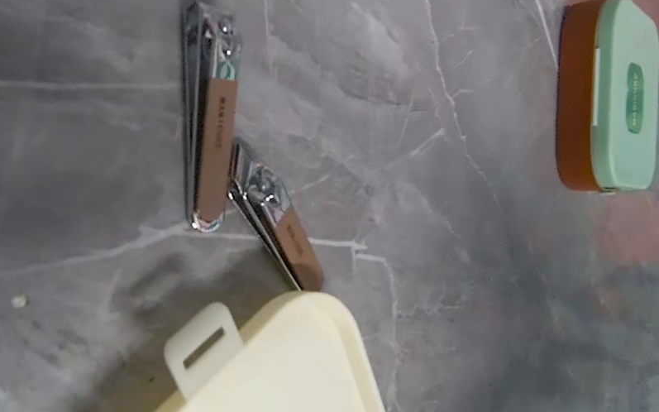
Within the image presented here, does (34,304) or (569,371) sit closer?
(34,304)

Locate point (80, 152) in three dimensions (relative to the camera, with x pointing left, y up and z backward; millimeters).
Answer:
(60, 12, -124)

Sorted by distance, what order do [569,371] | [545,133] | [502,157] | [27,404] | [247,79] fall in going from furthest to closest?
[569,371], [545,133], [502,157], [247,79], [27,404]

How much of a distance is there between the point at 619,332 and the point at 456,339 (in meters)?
0.273

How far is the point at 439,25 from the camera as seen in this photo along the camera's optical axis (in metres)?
0.252

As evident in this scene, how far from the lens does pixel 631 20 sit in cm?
37.6

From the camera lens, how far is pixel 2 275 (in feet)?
0.362

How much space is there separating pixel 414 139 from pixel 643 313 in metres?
0.390

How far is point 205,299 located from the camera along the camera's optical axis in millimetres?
154

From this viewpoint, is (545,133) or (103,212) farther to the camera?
(545,133)

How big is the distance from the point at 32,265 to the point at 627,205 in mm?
488

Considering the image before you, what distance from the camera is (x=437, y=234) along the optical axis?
255mm

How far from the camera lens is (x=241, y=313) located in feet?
0.540

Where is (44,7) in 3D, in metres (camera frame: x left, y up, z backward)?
(0.065, 0.042, -0.116)

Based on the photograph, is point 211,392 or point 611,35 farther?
point 611,35

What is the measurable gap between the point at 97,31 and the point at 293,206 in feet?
0.263

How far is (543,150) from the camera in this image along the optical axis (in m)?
0.351

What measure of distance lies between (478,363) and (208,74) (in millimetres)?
209

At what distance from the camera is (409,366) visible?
24.0 cm

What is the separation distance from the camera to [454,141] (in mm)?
264

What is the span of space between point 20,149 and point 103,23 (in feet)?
0.118

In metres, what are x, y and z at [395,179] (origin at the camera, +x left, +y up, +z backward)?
(-0.024, 0.010, -0.228)

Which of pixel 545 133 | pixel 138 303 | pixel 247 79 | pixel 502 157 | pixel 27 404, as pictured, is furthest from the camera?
pixel 545 133
